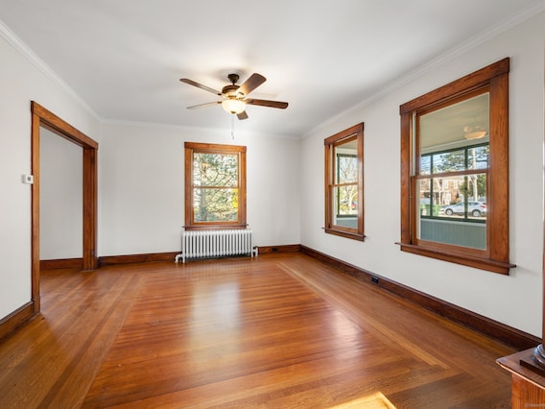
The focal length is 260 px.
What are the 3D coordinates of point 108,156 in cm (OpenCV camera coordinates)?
(-306, -89, 478)

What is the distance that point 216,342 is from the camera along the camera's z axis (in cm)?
222

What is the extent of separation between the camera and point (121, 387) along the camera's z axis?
1678 millimetres

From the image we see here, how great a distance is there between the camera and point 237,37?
2.41m

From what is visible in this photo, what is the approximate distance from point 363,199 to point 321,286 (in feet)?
4.82

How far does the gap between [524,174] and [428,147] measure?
105cm

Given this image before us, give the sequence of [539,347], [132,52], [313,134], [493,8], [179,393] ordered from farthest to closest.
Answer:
[313,134] > [132,52] > [493,8] > [179,393] > [539,347]

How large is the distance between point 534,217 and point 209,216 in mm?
4857

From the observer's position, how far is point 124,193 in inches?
193

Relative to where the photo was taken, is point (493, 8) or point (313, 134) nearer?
point (493, 8)

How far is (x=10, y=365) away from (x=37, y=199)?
1662 millimetres

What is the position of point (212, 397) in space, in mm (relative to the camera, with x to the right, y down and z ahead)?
(-371, 1191, 1589)

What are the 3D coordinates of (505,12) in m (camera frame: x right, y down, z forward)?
(1.88, -1.55, 2.13)

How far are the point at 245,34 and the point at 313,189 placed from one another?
3686mm

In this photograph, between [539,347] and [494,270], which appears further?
[494,270]

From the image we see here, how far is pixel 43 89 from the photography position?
2.91 metres

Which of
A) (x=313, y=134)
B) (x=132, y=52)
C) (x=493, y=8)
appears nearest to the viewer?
(x=493, y=8)

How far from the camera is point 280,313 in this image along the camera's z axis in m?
2.79

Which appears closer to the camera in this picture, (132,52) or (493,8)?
(493,8)

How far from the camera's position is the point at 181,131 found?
206 inches

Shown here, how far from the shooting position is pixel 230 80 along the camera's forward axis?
3139 millimetres

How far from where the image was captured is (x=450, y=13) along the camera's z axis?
6.98ft

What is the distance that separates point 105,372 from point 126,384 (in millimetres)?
241
